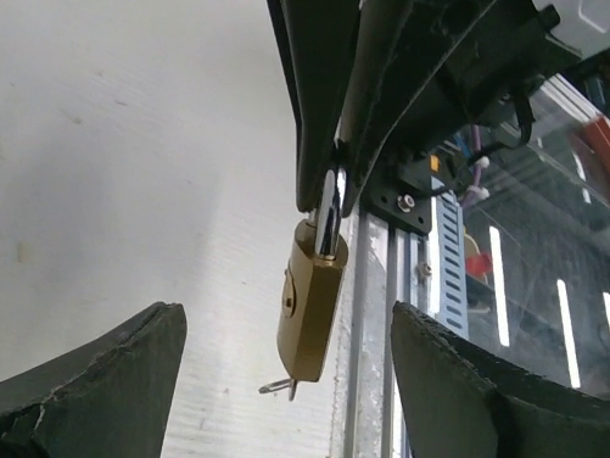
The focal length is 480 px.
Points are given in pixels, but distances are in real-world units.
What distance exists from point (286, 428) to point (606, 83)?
71.63 inches

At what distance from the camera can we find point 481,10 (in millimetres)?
100

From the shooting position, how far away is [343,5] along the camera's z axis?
101mm

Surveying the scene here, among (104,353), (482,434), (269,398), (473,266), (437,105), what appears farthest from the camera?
(473,266)

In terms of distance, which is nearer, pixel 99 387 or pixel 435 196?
pixel 99 387

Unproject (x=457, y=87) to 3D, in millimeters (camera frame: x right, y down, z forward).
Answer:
(106, -99, 343)

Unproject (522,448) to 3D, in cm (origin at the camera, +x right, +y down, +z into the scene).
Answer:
(2.9, 2.9, 6.3)

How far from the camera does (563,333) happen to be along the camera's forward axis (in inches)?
18.43

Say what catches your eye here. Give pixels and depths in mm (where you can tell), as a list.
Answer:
- small silver key [281,385]
- lock [311,306]: 141 mm

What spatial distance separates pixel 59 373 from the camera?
0.085 m

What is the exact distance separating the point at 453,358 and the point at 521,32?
0.885ft

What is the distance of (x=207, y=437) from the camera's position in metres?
0.224

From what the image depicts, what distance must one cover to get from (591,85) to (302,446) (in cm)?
185.8

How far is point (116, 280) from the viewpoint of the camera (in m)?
0.228

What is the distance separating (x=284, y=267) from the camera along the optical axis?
292mm

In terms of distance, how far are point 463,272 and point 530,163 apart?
0.237 meters

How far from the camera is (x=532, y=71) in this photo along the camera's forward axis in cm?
31.7
